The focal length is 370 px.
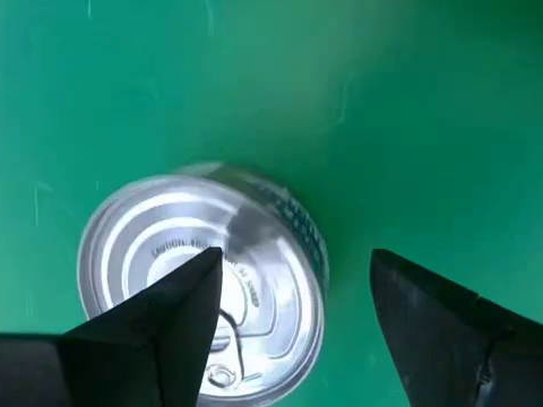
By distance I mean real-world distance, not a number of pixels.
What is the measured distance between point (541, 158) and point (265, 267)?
3.60 inches

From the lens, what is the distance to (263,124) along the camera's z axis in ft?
0.426

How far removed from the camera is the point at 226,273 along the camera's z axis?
109mm

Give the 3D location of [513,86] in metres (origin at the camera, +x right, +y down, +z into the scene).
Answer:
(0.072, -0.035, 0.112)

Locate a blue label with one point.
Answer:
[299,219]

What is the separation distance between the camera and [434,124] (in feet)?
0.390

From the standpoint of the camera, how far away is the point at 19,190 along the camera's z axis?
0.162m

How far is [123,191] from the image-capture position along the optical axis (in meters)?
0.107

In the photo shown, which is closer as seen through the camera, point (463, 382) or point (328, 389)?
point (463, 382)

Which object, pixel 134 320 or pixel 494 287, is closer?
pixel 134 320

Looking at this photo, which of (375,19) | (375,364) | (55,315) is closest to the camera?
(375,19)

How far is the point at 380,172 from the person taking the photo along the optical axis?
4.98 inches

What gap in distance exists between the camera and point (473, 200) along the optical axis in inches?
4.83

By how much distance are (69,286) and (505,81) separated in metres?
0.193

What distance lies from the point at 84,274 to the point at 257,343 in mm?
61

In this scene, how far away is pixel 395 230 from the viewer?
131 millimetres

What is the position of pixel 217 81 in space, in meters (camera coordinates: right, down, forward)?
(-0.019, -0.043, 0.129)

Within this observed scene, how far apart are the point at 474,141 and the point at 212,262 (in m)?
0.090
